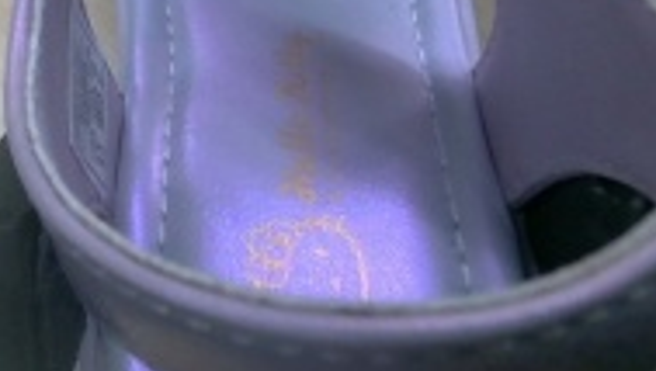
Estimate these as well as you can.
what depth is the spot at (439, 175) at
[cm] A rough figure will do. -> ~10 cm
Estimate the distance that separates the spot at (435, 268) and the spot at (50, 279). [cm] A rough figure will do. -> ~4 cm
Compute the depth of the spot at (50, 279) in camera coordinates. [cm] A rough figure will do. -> ~7 cm
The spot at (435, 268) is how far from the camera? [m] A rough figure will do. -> ~0.09 m
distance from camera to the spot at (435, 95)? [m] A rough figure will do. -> ~0.10 m
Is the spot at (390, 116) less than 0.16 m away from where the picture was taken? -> yes
